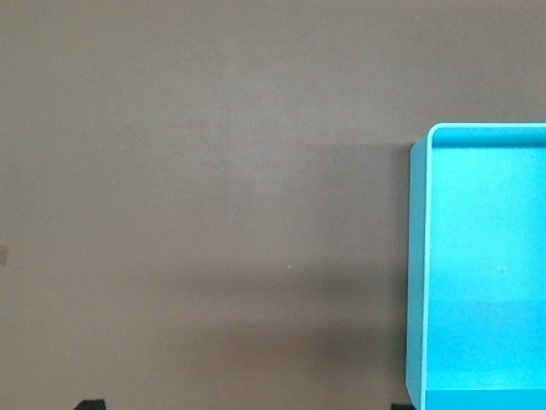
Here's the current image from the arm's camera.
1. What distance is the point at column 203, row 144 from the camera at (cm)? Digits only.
56.8
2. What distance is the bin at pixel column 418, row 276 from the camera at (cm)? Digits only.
50.9
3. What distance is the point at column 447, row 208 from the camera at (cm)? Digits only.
56.1
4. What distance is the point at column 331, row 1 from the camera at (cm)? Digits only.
55.8
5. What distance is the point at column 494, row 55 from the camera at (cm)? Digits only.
55.5
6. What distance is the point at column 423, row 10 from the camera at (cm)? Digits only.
55.5
